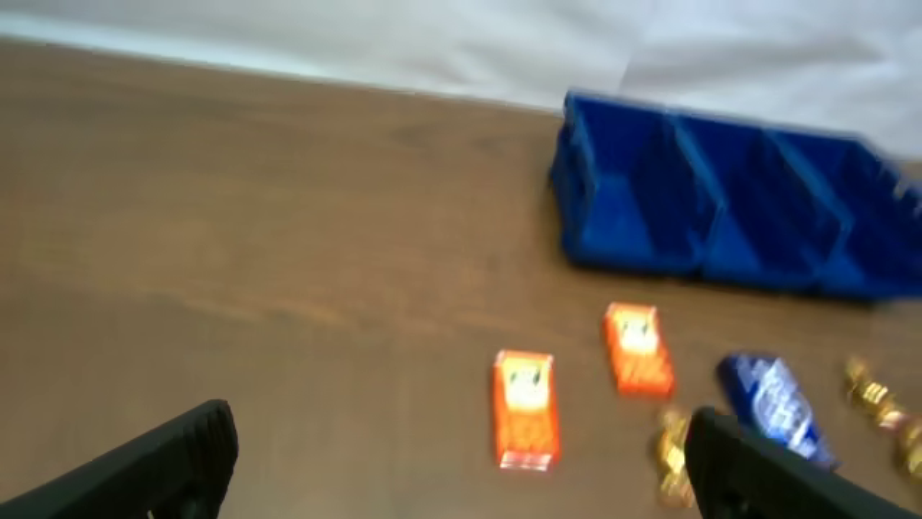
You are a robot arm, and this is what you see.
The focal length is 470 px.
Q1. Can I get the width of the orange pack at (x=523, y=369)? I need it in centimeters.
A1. about 3.8 centimeters

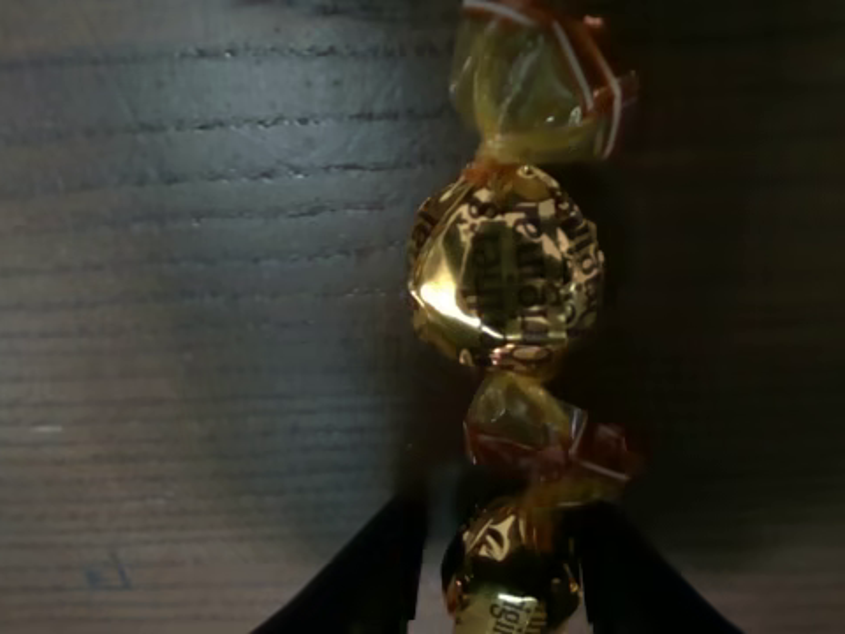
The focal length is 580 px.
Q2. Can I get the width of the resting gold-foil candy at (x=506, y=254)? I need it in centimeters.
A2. about 2.2 centimeters

